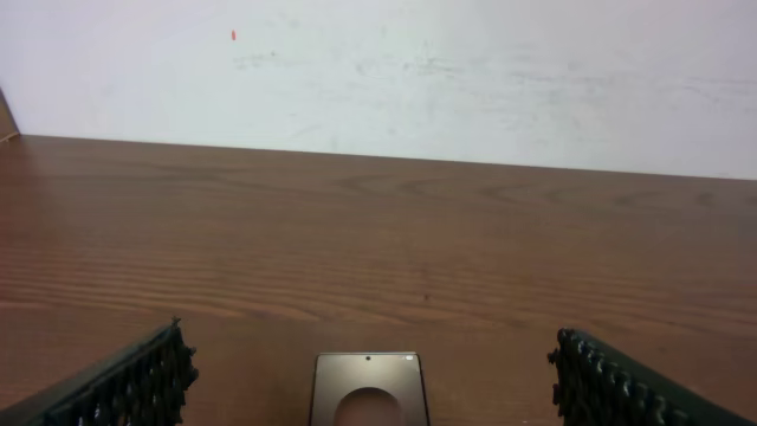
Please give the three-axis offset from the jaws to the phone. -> 8 millimetres to the left, 154 millimetres down, 114 millimetres forward
